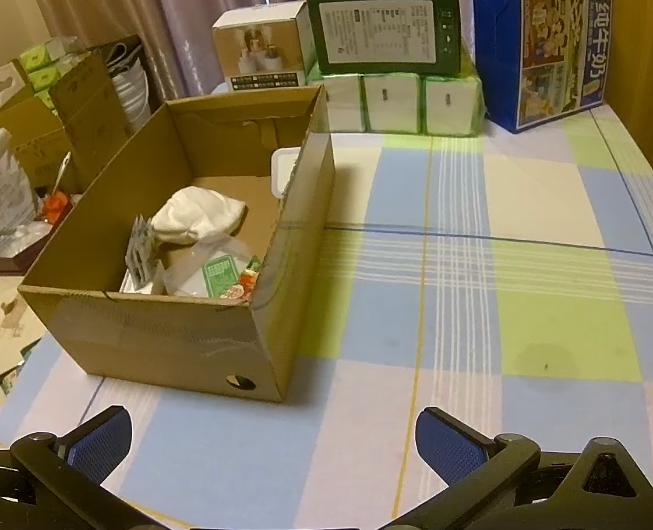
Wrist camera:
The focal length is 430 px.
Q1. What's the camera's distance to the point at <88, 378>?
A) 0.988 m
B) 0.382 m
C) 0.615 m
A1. B)

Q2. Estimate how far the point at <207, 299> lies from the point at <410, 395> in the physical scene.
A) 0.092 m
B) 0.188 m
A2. B)

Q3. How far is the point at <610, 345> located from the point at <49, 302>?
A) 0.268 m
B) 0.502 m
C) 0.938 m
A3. B)

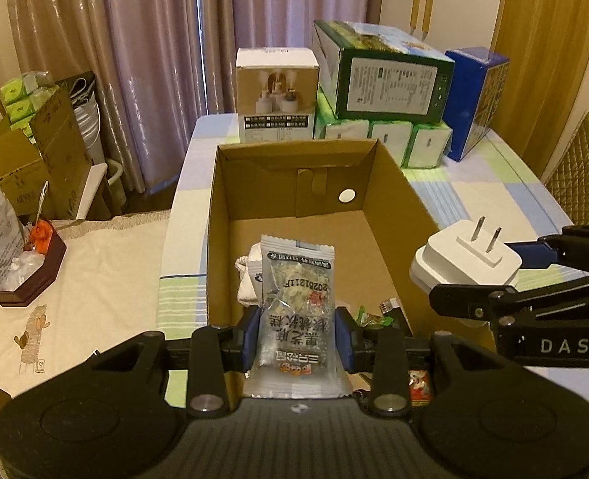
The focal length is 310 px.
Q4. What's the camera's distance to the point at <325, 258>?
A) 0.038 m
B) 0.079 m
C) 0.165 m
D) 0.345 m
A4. C)

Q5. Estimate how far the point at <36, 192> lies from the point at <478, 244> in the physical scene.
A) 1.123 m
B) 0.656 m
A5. A)

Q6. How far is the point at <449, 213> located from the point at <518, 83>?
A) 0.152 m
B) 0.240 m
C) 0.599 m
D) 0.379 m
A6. C)

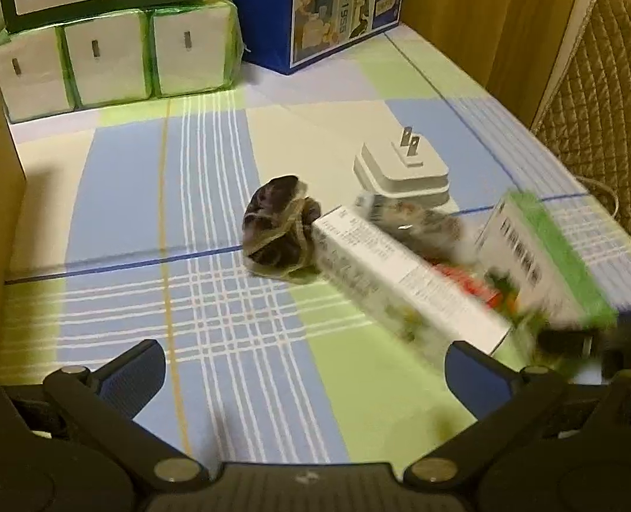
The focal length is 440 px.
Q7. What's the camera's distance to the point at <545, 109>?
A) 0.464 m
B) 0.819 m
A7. B)

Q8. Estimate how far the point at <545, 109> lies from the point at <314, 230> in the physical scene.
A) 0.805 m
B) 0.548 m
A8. A)

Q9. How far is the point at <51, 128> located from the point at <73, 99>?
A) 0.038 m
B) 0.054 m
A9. A)

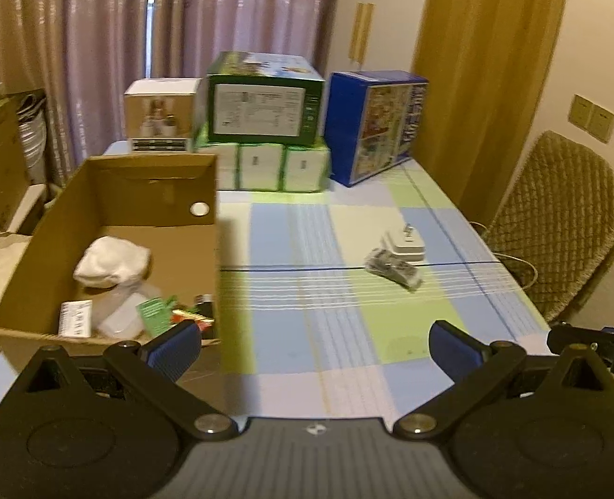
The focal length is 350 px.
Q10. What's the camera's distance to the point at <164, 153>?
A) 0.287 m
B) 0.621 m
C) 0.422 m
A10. B)

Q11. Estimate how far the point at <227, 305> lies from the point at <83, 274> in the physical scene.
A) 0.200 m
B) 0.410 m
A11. A)

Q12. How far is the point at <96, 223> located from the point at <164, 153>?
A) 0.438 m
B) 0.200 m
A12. B)

